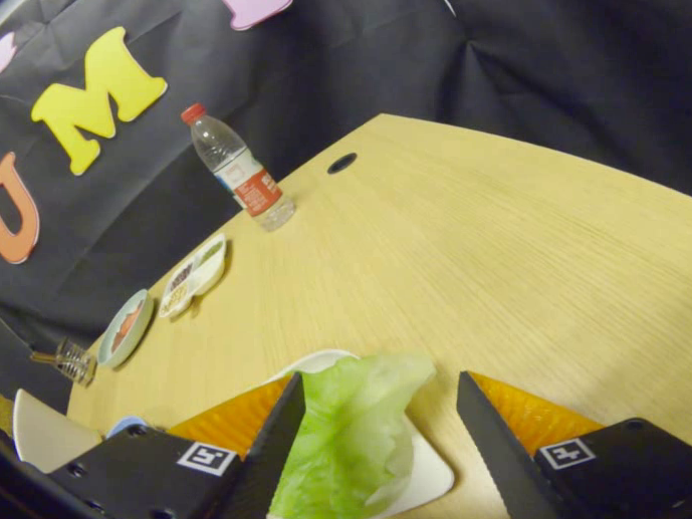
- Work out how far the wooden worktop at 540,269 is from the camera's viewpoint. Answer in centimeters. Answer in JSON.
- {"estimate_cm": 17.0}
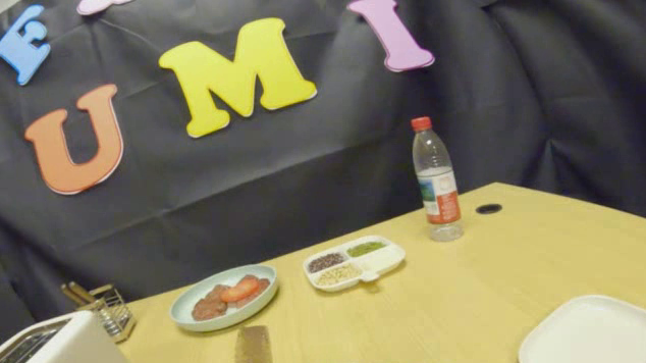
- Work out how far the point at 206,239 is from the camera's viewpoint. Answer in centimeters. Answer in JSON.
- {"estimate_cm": 79.6}
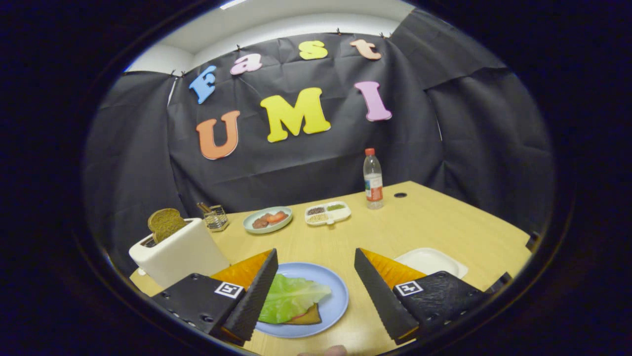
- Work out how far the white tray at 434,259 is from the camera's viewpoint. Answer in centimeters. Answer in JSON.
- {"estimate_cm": 20.2}
